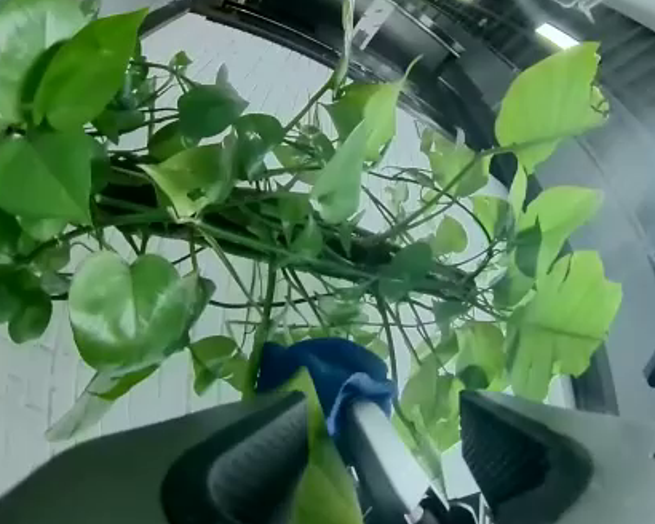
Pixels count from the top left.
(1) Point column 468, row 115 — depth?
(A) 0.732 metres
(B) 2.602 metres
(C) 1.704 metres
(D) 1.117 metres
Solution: (B) 2.602 metres
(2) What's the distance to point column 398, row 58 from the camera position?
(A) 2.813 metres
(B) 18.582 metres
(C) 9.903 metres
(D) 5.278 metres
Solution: (A) 2.813 metres
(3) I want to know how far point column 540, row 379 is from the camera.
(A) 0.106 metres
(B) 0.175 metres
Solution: (B) 0.175 metres
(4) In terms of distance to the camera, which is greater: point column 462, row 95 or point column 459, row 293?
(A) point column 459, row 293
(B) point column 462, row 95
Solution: (B) point column 462, row 95
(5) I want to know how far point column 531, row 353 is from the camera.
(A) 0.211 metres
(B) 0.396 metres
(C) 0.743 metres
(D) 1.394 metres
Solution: (A) 0.211 metres
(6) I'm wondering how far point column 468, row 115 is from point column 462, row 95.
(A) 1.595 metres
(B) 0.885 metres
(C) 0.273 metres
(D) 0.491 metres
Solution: (D) 0.491 metres
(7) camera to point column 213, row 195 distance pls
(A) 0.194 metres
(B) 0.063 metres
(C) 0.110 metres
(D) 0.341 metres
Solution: (A) 0.194 metres
